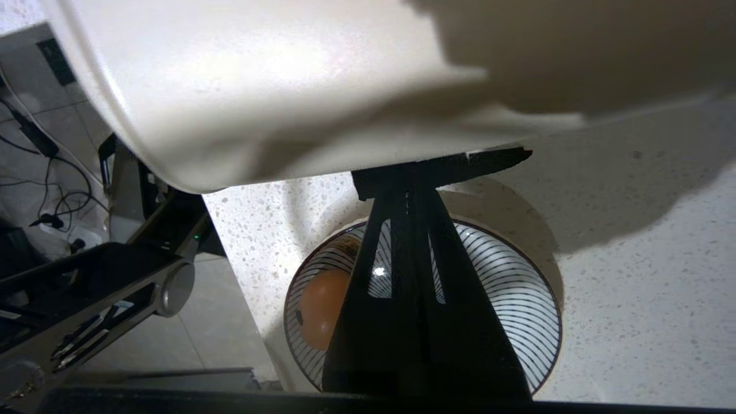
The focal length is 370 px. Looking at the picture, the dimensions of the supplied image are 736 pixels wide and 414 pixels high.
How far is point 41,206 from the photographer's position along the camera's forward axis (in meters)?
1.192

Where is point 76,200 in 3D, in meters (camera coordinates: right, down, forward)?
(-0.935, -0.026, 1.168)

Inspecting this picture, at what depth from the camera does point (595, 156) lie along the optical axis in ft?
0.699

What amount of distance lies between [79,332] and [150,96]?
538 mm

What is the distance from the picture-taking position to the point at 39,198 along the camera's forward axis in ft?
3.890

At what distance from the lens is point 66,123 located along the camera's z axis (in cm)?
110.6

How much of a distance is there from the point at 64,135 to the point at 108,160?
0.358m

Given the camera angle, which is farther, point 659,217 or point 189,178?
point 659,217

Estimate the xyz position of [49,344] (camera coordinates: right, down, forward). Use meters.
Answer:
(-0.402, 0.171, 0.460)

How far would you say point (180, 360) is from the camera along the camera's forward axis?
4.636 feet

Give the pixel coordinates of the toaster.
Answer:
[287,75]

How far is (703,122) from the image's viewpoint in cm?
20.0

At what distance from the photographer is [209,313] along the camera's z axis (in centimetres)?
131.0

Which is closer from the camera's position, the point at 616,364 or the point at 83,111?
the point at 616,364

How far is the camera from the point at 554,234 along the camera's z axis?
0.235 m

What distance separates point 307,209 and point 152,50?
0.193 m

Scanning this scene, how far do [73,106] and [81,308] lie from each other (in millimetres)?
840

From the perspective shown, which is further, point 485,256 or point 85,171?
point 85,171
